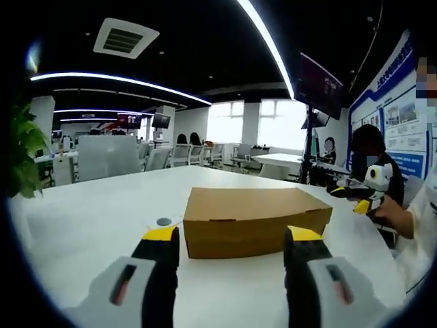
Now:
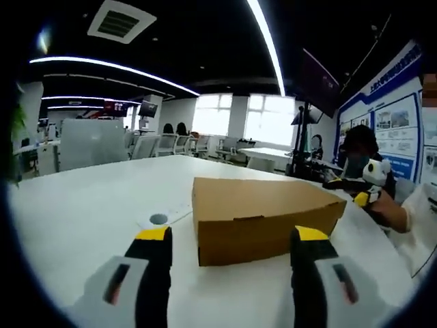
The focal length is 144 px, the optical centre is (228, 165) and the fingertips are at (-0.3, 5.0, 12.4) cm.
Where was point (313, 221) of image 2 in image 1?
[302, 223]
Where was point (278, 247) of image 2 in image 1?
[271, 245]
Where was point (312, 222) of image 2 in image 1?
[301, 224]
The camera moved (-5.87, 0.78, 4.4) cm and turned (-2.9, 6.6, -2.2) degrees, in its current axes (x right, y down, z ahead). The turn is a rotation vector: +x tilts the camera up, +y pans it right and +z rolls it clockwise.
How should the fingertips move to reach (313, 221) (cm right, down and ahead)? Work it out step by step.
In image 1: (302, 223)
Lens distortion: too large to triangulate
Estimated depth ≈ 19.9 cm
Right of the camera ≈ 14.4 cm
Down from the camera ≈ 9.4 cm
From the fingertips = (right, down, depth) − fingertips = (14.4, 9.4, 19.9) − (-0.3, 5.0, 12.4) = (14.7, 4.4, 7.5) cm
Between the fingers? no
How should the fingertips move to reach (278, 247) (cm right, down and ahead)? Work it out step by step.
In image 1: (271, 245)
Lens distortion: too large to triangulate
Estimated depth ≈ 19.5 cm
Right of the camera ≈ 8.0 cm
Down from the camera ≈ 13.2 cm
From the fingertips = (right, down, depth) − fingertips = (8.0, 13.2, 19.5) − (-0.3, 5.0, 12.4) = (8.3, 8.2, 7.1) cm
Between the fingers? no
